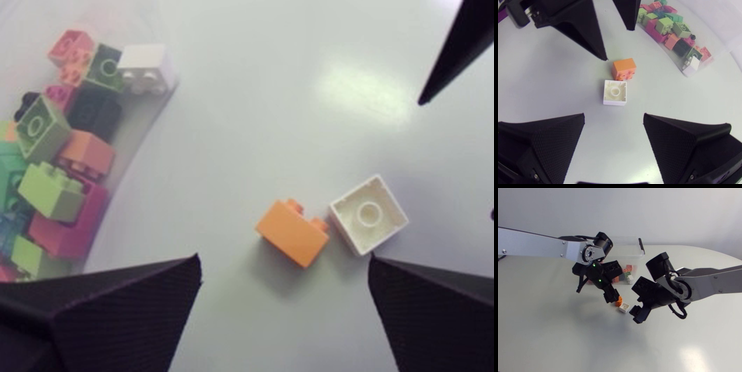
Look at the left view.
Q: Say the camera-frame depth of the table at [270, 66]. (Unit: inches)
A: Around 8.3 inches.
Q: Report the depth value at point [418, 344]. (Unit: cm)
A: That's 6.5 centimetres.
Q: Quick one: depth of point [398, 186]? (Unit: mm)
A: Roughly 176 millimetres from the viewpoint.
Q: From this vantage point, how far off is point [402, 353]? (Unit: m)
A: The depth is 0.073 metres.
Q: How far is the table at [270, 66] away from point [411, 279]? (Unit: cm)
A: 17.7 centimetres or so.
